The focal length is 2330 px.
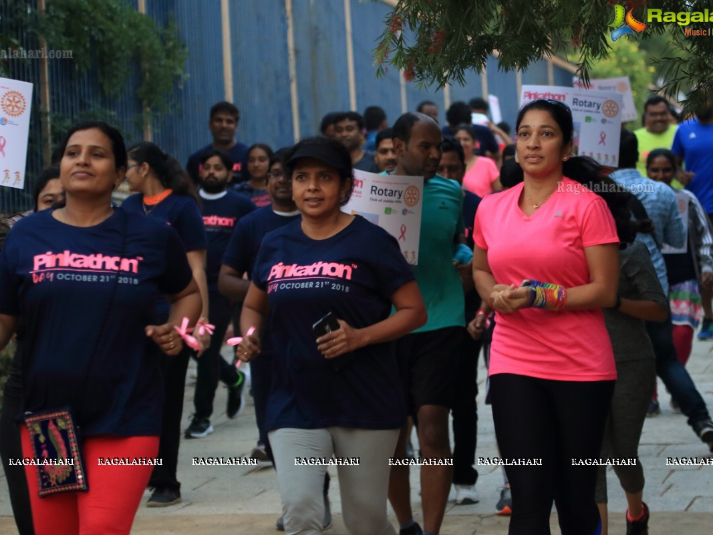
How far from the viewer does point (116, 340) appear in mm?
8403

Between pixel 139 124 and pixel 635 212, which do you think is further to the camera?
pixel 139 124

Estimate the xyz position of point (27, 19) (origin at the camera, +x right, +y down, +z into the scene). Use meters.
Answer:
(-3.16, -2.39, 22.44)

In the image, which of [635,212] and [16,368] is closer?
[16,368]

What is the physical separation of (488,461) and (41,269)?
7.55 meters

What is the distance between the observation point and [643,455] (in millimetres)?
15748

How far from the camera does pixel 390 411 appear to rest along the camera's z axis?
368 inches

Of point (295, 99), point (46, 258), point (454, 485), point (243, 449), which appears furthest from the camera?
point (295, 99)

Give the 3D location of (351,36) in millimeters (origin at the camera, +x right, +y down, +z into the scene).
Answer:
(-91, -3939, 39782)

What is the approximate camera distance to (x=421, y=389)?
11.8m

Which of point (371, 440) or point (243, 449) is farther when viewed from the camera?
point (243, 449)

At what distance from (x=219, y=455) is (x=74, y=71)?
335 inches

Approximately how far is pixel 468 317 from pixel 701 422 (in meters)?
2.08

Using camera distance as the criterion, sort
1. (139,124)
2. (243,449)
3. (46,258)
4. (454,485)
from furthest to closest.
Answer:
(139,124), (243,449), (454,485), (46,258)

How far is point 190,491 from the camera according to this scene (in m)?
15.1

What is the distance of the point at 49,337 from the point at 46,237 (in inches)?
15.9

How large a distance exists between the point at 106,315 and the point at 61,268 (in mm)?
233

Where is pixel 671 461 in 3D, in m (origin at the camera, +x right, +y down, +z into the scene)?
(2.05, 1.26, 15.13)

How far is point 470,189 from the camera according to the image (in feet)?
75.3

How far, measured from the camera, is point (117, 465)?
27.2 ft

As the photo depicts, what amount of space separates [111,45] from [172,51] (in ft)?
9.56

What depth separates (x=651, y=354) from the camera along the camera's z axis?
1123 cm

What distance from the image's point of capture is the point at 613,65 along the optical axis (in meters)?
61.9
